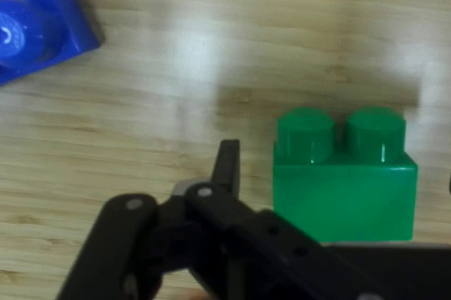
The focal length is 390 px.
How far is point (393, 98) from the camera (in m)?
0.210
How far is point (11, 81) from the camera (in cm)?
20.0
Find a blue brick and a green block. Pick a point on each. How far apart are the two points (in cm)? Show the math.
Blue brick: pixel (20, 35), depth ~ 15.4 cm
Green block: pixel (346, 204), depth ~ 18.3 cm
Offset across the image ~ 15.1 cm
Depth offset = 18.3 - 15.4 = 2.9 cm
Total distance = sqrt(offset across the image**2 + depth offset**2) = sqrt(15.1**2 + 2.9**2) = 15.4 cm
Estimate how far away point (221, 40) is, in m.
0.197
